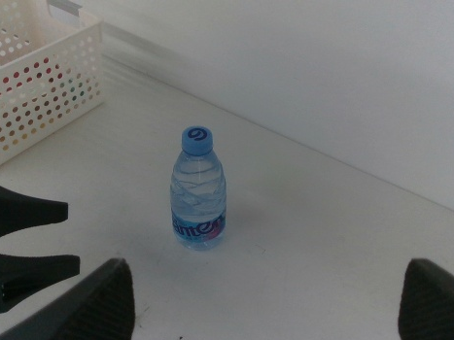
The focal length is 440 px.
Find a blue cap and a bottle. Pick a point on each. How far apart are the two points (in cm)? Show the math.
Blue cap: at (197, 140), depth ≈ 44.0 cm
Bottle: at (197, 179), depth ≈ 46.3 cm
Difference in the image plane ≈ 3.9 cm
Depth difference = 46.3 - 44.0 = 2.3 cm
Straight-line distance = √(difference in the image plane² + depth difference²) = √(3.9² + 2.3²) = 4.5 cm
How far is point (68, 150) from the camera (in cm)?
65.4
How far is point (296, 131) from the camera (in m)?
0.690
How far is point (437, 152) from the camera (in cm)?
57.9
